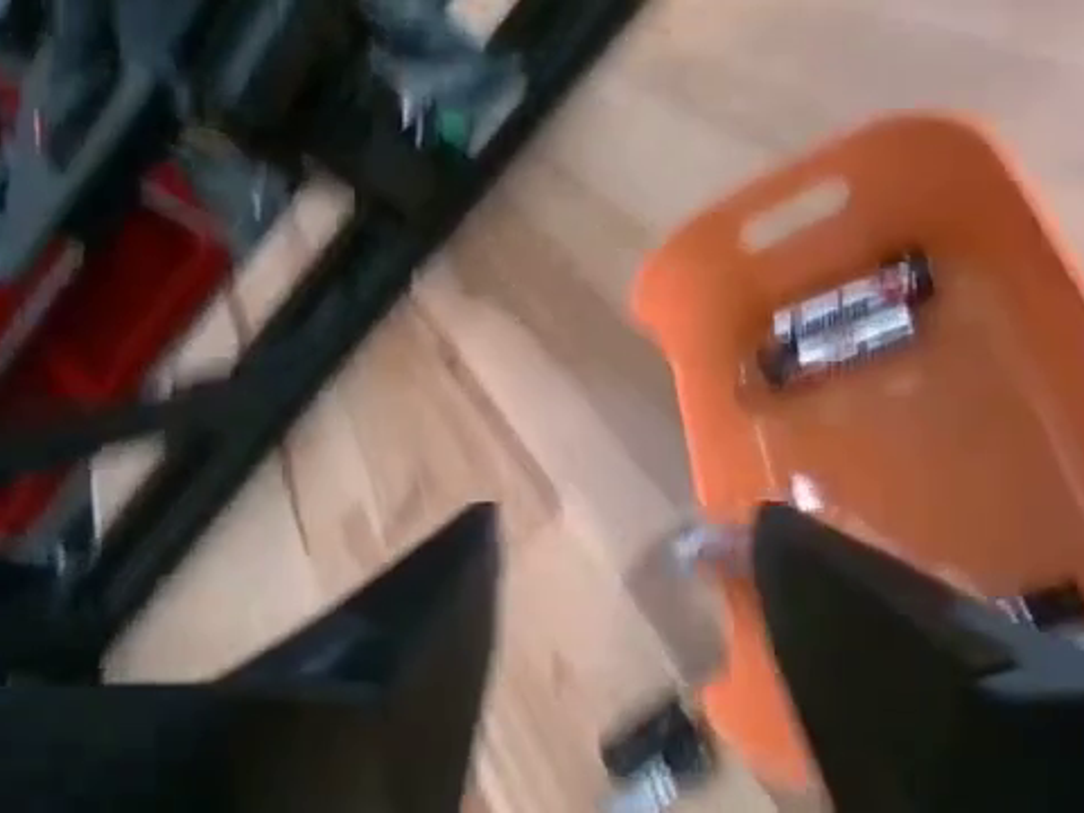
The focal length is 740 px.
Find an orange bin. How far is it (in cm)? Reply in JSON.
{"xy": [988, 452], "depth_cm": 20.4}
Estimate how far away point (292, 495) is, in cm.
40.9
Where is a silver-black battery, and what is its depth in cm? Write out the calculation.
Position in the image: (796, 357)
Edges: (758, 368), (913, 317)
Apparent size = √((913 − 758)² + (368 − 317)²) = 163 px
Physical size ≈ 4.9 cm
Depth = focal length × physical size / apparent size = 740 × 4.9 / 163 = 22.2 cm
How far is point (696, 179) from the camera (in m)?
0.31
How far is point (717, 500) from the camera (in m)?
0.21
